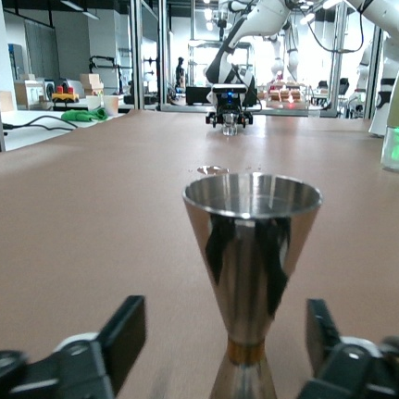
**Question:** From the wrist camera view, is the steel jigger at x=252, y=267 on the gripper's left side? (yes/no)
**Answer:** no

